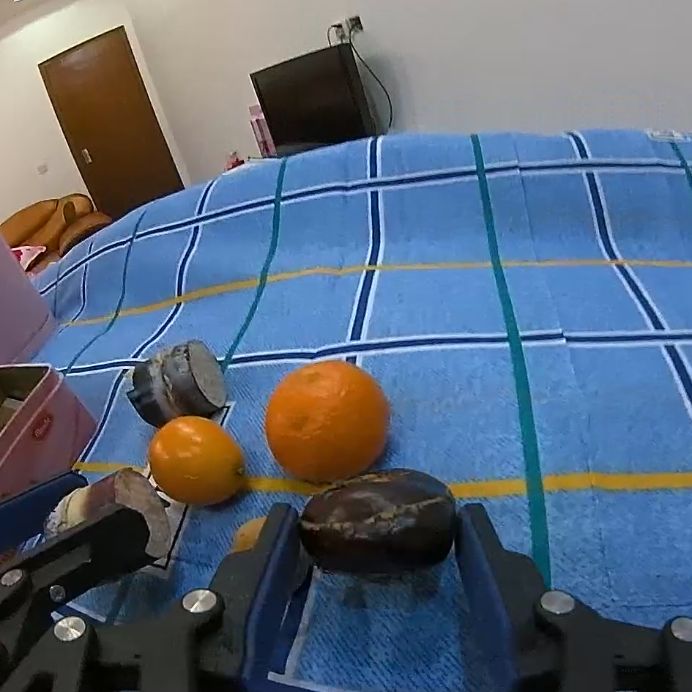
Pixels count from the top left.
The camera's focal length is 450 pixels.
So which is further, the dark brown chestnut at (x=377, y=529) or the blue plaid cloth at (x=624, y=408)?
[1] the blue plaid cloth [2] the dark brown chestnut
1
